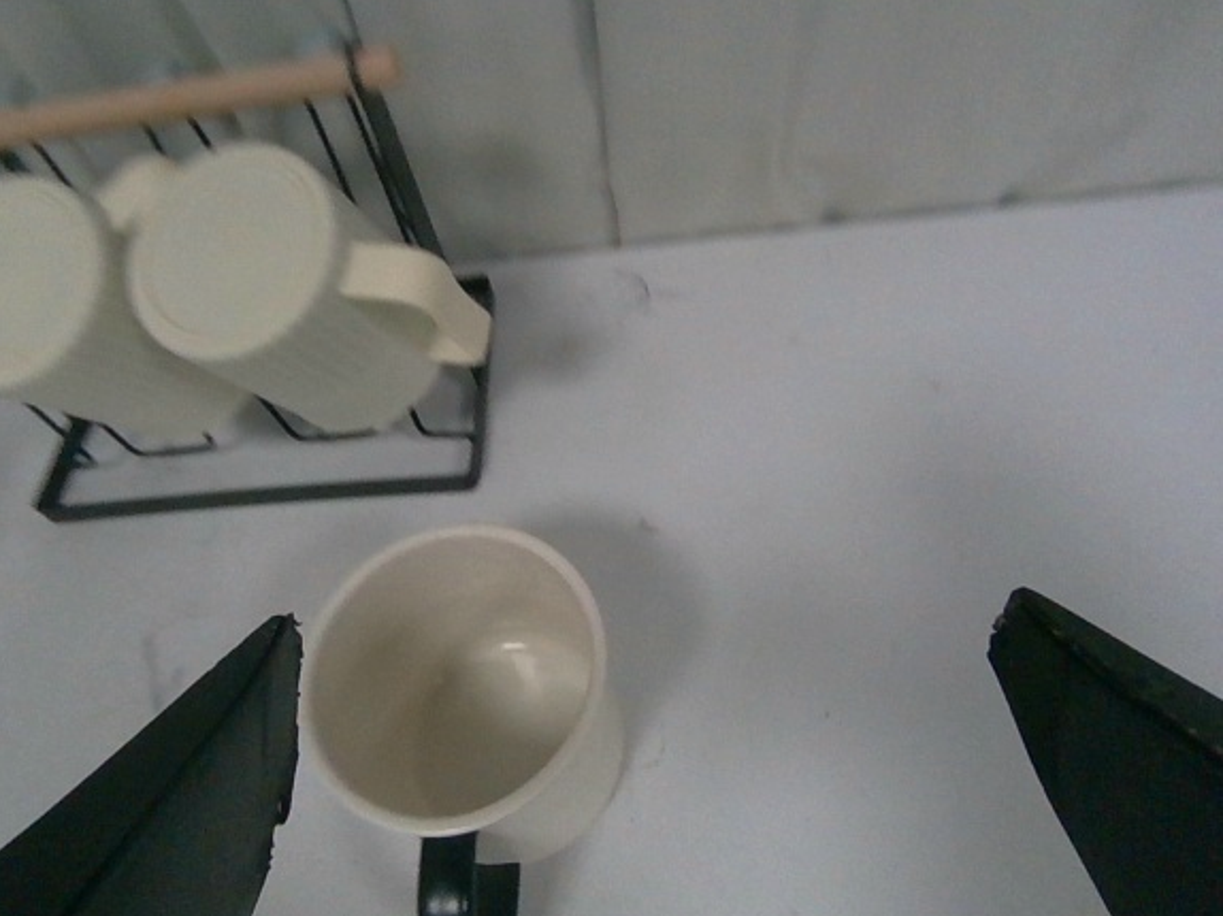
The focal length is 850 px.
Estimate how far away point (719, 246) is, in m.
0.455
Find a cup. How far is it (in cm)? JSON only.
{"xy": [459, 691], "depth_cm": 33.3}
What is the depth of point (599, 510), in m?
0.371
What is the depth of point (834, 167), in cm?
40.8
